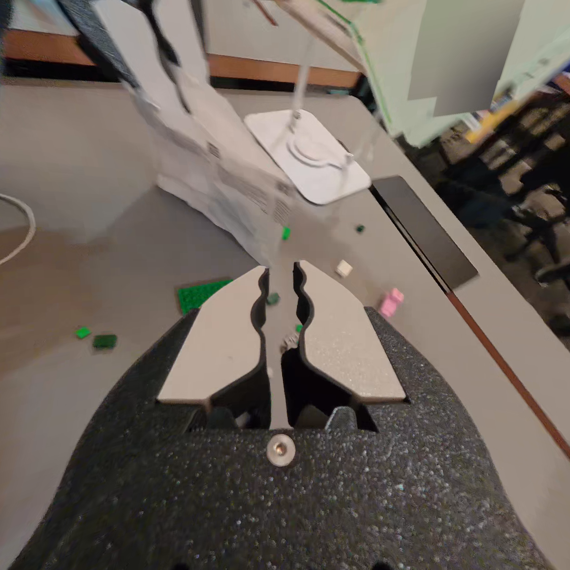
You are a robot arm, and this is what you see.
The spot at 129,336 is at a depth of 23.5 centimetres.
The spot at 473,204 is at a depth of 168.2 centimetres.
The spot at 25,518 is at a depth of 16.7 centimetres.
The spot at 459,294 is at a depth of 40.1 centimetres.
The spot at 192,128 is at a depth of 17.9 centimetres.
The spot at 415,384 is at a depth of 6.7 centimetres.
